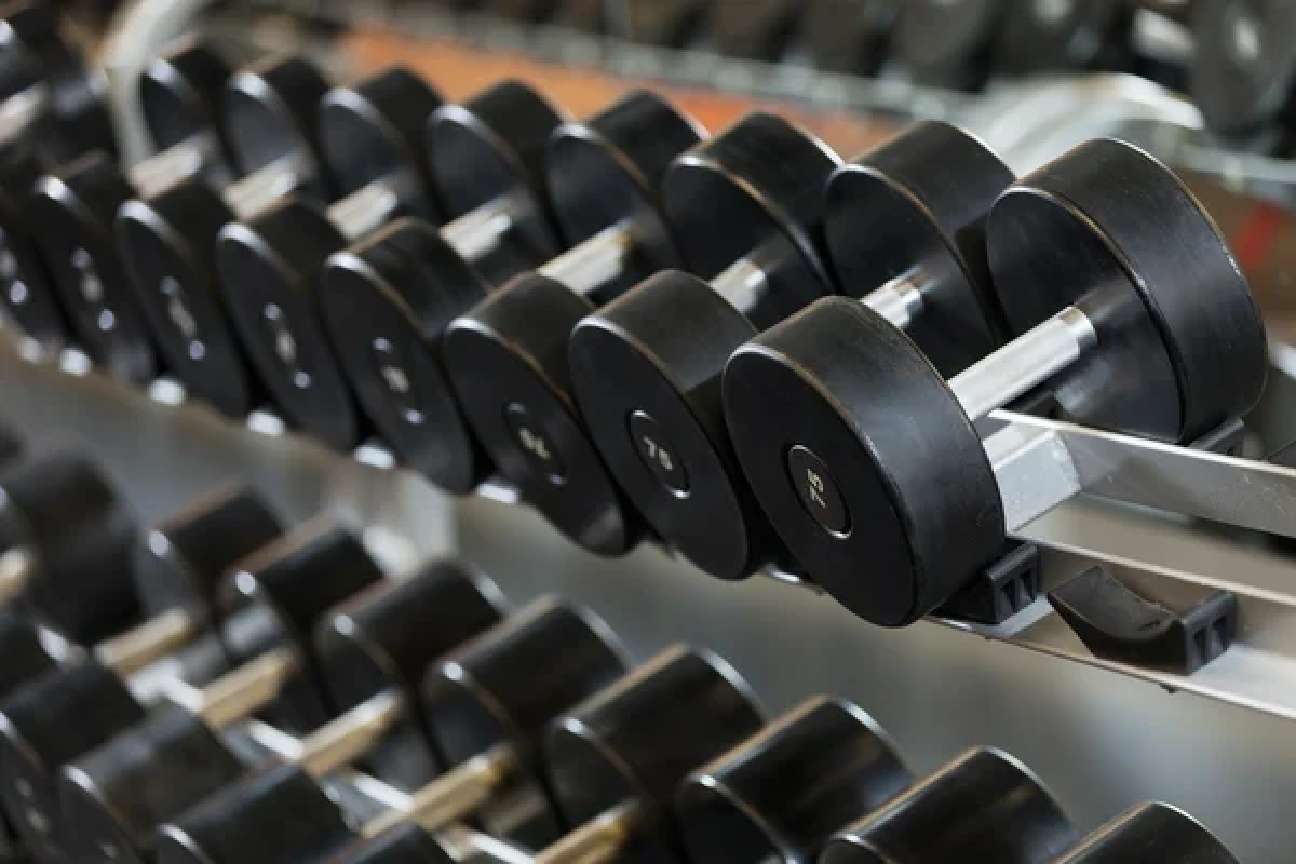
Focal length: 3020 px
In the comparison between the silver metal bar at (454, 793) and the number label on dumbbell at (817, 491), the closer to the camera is the number label on dumbbell.
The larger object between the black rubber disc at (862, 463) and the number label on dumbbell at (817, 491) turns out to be the black rubber disc.
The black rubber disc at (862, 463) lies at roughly 5 feet from the camera.
